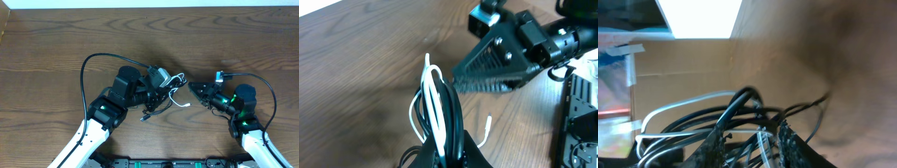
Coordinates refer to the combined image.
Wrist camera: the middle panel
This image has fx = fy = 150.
Q: i need the depth for the spot at pixel (x=414, y=130)
Answer in cm. Just the number.
A: 30.9
Q: Is the spot at pixel (x=543, y=114) more than 80 cm from where the picture was taken? (Y/N)
A: N
Q: What's the distance to the spot at pixel (x=343, y=94) from the camera position (cm)? Just the number.
A: 32.3
Q: Has the spot at pixel (x=372, y=117) got more than 50 cm of space between it and the camera? (Y/N)
A: N
Q: What's the distance to the spot at pixel (x=464, y=152) from the camera position (cm)? Just the number.
A: 6.9
Q: Estimate the camera's range to the spot at pixel (x=473, y=98). Answer in cm. Just the number.
A: 37.7
Q: How much distance lies between the spot at pixel (x=319, y=19) and the spot at pixel (x=372, y=117), point to point (cm)? Just the number.
A: 34.7
